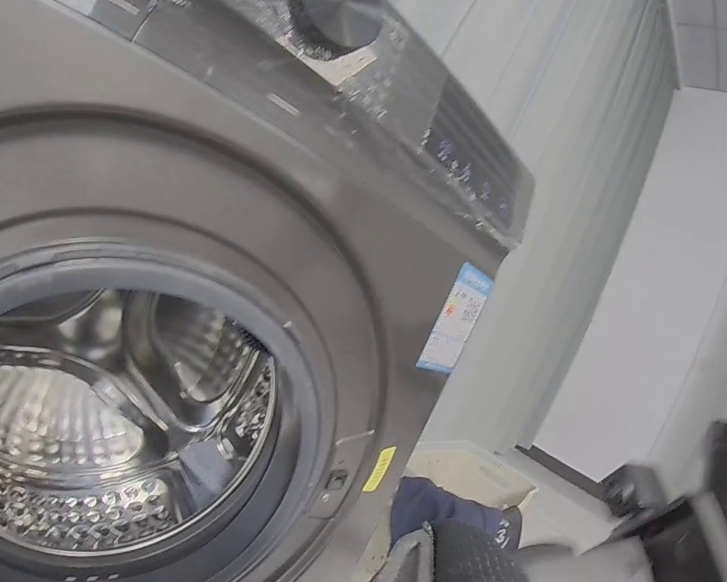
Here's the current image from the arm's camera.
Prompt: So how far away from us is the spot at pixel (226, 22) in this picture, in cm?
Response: Around 18.7 centimeters.

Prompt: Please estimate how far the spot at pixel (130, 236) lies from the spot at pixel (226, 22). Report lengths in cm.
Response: Around 12.4 centimeters.

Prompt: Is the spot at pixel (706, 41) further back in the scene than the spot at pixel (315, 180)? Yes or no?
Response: Yes.

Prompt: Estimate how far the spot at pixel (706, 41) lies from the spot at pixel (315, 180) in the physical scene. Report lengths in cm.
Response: Around 305.9 centimeters.

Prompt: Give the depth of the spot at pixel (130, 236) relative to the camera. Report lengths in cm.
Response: Around 21.1 centimeters.

